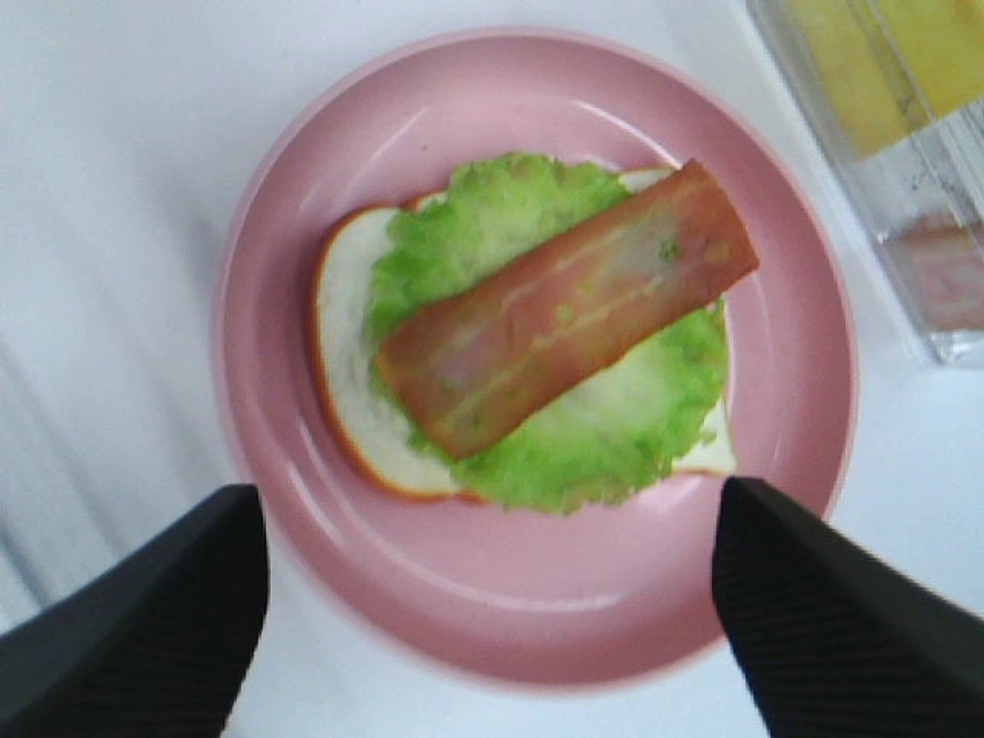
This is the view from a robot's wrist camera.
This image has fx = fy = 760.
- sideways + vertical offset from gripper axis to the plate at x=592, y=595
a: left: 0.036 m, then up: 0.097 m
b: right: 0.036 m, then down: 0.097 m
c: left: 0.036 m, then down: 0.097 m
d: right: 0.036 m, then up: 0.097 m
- b: right: 0.036 m, then down: 0.097 m
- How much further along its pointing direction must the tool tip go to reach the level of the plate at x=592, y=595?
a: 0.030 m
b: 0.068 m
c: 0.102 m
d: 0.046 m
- c: 0.102 m
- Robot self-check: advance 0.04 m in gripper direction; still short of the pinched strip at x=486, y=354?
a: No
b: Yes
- b: Yes
